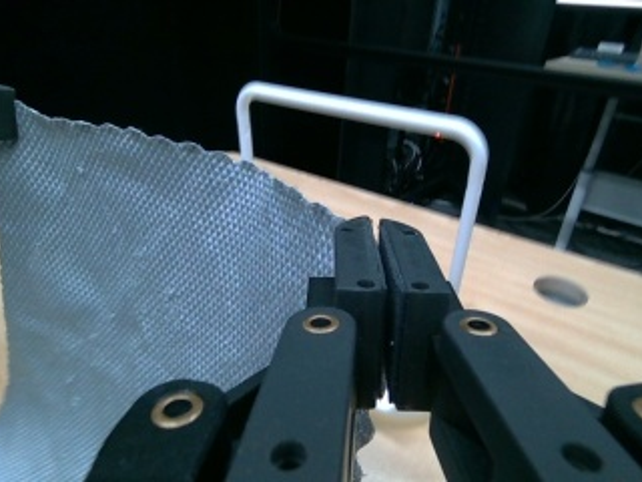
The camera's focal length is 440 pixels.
closest to lens, the spot at pixel (546, 446) or the cloth located at (133, 302): spot at pixel (546, 446)
the spot at pixel (608, 250) depth (from camera) (mm): 1717
extra depth of the spot at pixel (115, 111) over the spot at pixel (65, 334) (mm): 1003
direct distance the cloth located at (133, 302)–the spot at pixel (115, 111) (mm): 1190
camera-nearest of the spot at pixel (159, 356) and the spot at pixel (524, 143): spot at pixel (159, 356)
the spot at pixel (19, 233) z-depth (mm): 199
the spot at pixel (524, 143) / the spot at pixel (19, 233) distance (mm): 2021
